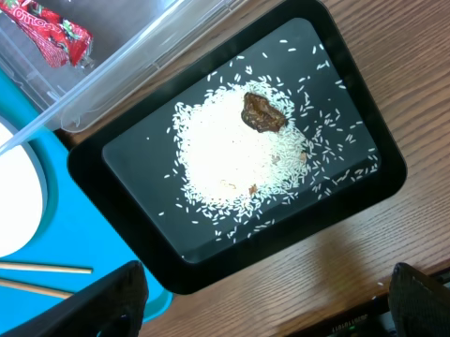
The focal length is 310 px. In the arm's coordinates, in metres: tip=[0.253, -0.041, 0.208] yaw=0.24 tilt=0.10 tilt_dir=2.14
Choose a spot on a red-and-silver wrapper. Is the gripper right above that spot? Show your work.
Red-and-silver wrapper: pixel (61, 38)
Going straight down, the gripper lands at: (275, 132)
Error right in the image ≈ -0.167 m
Error up in the image ≈ 0.081 m
Image right, in the arm's axes = (cos(yaw), sin(yaw)) = (cos(0.24), sin(0.24)) = (0.971, 0.238)
Image up, in the arm's axes = (-sin(yaw), cos(yaw)) = (-0.238, 0.971)
Move = error right · image right + error up · image up = -0.167 · (0.971, 0.238) + 0.081 · (-0.238, 0.971) = (-0.181, 0.039) m
Goal = tip + move = (0.253, -0.041) + (-0.181, 0.039) = (0.072, -0.002) m
Distance to move = √((-0.181)² + 0.039²) = 0.185 m
Lined up (within 0.02 m)? 0.185 ≥ 0.02, so no
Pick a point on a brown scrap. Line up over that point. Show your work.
Brown scrap: pixel (263, 117)
Going straight down, the gripper lands at: (275, 132)
Error right in the image ≈ -0.011 m
Error up in the image ≈ 0.015 m
Image right, in the arm's axes = (cos(yaw), sin(yaw)) = (cos(0.24), sin(0.24)) = (0.971, 0.238)
Image up, in the arm's axes = (-sin(yaw), cos(yaw)) = (-0.238, 0.971)
Move = error right · image right + error up · image up = -0.011 · (0.971, 0.238) + 0.015 · (-0.238, 0.971) = (-0.014, 0.012) m
Goal = tip + move = (0.253, -0.041) + (-0.014, 0.012) = (0.239, -0.029) m
Distance to move = √((-0.014)² + 0.012²) = 0.018 m
Lined up to begin with (within 0.02 m)? 0.018 < 0.02, so yes
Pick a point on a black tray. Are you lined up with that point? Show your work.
Black tray: pixel (115, 190)
Going straight down, the gripper lands at: (275, 132)
Error right in the image ≈ -0.168 m
Error up in the image ≈ -0.065 m
Image right, in the arm's axes = (cos(yaw), sin(yaw)) = (cos(0.24), sin(0.24)) = (0.971, 0.238)
Image up, in the arm's axes = (-sin(yaw), cos(yaw)) = (-0.238, 0.971)
Move = error right · image right + error up · image up = -0.168 · (0.971, 0.238) + (-0.065) · (-0.238, 0.971) = (-0.148, -0.103) m
Goal = tip + move = (0.253, -0.041) + (-0.148, -0.103) = (0.105, -0.144) m
Distance to move = √((-0.148)² + (-0.103)²) = 0.180 m
Lined up (within 0.02 m)? 0.180 ≥ 0.02, so no
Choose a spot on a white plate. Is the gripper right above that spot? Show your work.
White plate: pixel (7, 199)
Going straight down, the gripper lands at: (275, 132)
Error right in the image ≈ -0.298 m
Error up in the image ≈ -0.082 m
Image right, in the arm's axes = (cos(yaw), sin(yaw)) = (cos(0.24), sin(0.24)) = (0.971, 0.238)
Image up, in the arm's axes = (-sin(yaw), cos(yaw)) = (-0.238, 0.971)
Move = error right · image right + error up · image up = -0.298 · (0.971, 0.238) + (-0.082) · (-0.238, 0.971) = (-0.270, -0.151) m
Goal = tip + move = (0.253, -0.041) + (-0.270, -0.151) = (-0.017, -0.192) m
Distance to move = √((-0.270)² + (-0.151)²) = 0.309 m
Lined up (within 0.02 m)? 0.309 ≥ 0.02, so no
